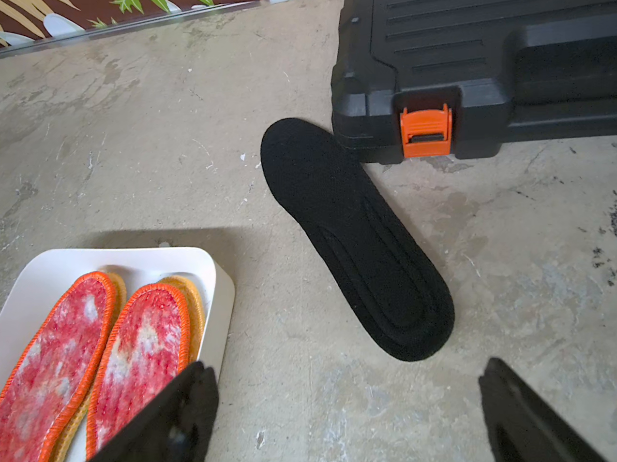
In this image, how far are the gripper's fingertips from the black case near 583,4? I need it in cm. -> 26.5 cm
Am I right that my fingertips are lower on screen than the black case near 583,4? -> Yes
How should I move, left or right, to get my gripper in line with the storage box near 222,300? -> Left
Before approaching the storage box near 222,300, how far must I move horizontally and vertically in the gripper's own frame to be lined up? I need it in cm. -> Left by 9.1 cm, down by 8.8 cm
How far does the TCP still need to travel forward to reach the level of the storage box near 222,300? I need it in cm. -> 12.2 cm
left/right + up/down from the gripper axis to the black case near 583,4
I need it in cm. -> Right by 16.1 cm, up by 9.6 cm
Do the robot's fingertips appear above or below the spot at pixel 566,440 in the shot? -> Above
